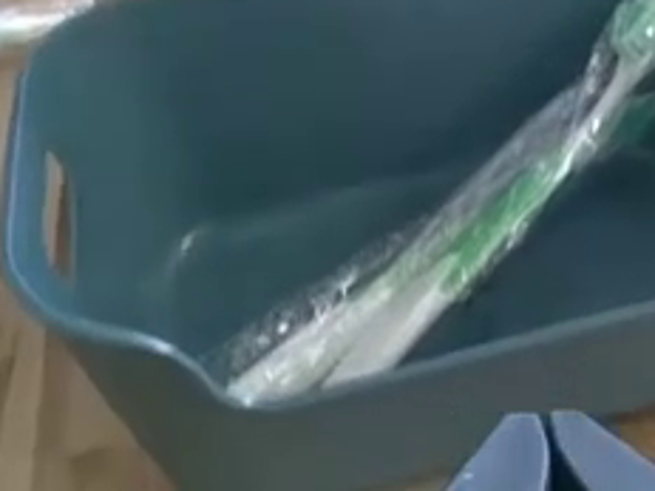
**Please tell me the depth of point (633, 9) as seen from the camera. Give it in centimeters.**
27.3

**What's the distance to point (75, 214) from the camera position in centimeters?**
24.9

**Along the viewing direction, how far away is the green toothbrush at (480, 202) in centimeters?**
25.8

